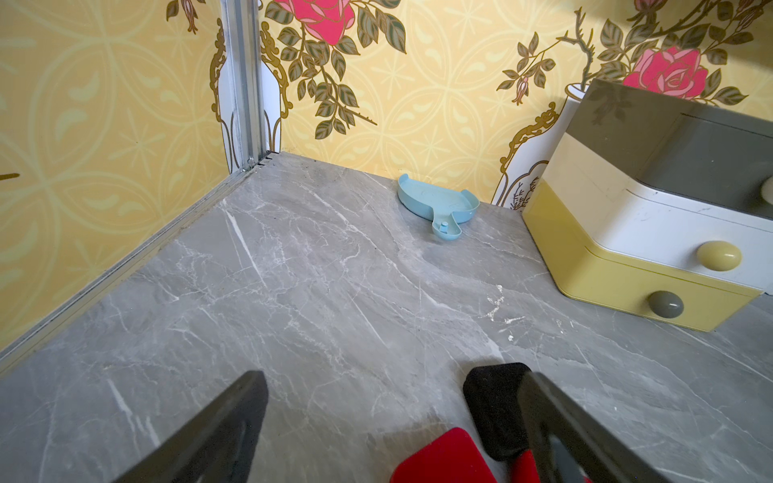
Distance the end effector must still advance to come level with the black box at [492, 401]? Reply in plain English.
In the pointing direction, the distance still to close between the jaws and the black box at [492, 401] is 63 millimetres.
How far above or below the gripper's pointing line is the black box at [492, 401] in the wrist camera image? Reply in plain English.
According to the wrist camera, the black box at [492, 401] sits relative to the claw's center line at 105 millimetres down.
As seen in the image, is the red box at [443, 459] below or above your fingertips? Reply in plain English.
In the image, the red box at [443, 459] is below the fingertips.
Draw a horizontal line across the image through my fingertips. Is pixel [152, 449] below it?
Yes.
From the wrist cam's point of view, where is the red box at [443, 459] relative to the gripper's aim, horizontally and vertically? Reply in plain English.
In the plane perpendicular to the gripper's axis, the tool must move to align with the red box at [443, 459] by 34 millimetres right and 103 millimetres down.
